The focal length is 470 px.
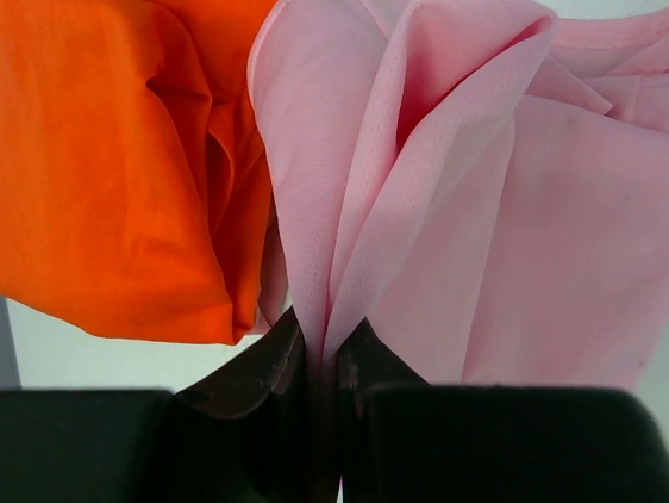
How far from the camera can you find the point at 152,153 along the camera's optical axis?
193mm

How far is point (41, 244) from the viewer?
25.0 centimetres

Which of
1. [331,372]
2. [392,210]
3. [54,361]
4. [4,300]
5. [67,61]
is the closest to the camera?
[331,372]

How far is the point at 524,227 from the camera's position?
0.213 metres

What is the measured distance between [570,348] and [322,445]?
0.171 metres

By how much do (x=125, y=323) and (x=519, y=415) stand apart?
0.253 m

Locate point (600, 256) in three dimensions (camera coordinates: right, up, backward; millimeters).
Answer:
(124, -2, -212)

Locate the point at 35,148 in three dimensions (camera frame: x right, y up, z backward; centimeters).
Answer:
(-14.8, 5.1, -23.2)

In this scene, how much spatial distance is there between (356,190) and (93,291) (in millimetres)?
176

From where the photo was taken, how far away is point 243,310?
0.865 feet

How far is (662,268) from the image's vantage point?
20.8 cm

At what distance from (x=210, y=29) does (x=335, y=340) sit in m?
0.158

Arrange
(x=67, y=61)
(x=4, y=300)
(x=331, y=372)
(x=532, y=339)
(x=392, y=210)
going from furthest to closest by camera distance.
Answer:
(x=4, y=300)
(x=532, y=339)
(x=67, y=61)
(x=392, y=210)
(x=331, y=372)

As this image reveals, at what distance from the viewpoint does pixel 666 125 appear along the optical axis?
0.193 meters

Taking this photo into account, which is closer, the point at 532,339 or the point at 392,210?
the point at 392,210

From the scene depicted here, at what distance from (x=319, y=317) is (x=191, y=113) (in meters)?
0.123

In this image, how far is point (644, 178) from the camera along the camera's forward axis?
198mm

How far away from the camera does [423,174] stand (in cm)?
13.4

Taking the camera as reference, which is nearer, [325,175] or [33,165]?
[325,175]

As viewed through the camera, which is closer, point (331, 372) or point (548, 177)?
point (331, 372)

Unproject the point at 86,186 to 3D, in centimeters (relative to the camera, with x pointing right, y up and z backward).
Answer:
(-11.8, 3.1, -22.2)

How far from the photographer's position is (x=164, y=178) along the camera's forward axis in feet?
0.651

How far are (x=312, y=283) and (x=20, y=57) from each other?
0.199m
